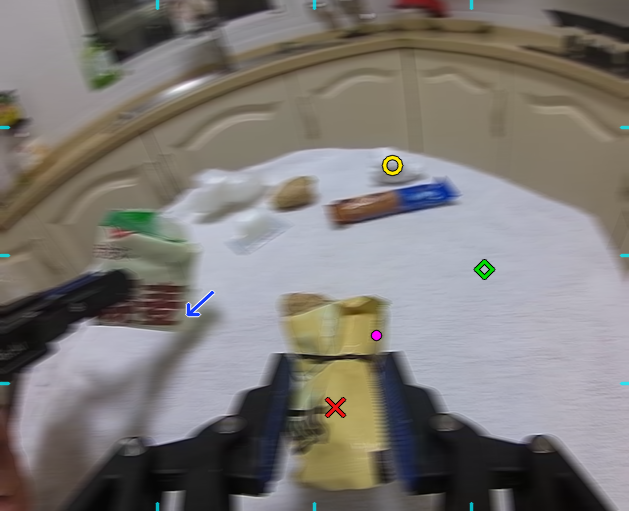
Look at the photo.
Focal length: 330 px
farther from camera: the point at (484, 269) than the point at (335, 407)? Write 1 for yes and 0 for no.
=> 1
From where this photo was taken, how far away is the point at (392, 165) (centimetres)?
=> Close to 30.7 cm.
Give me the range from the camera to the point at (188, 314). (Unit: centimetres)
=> About 20.2 cm.
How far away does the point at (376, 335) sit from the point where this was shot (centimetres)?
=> Its depth is about 11.9 cm.
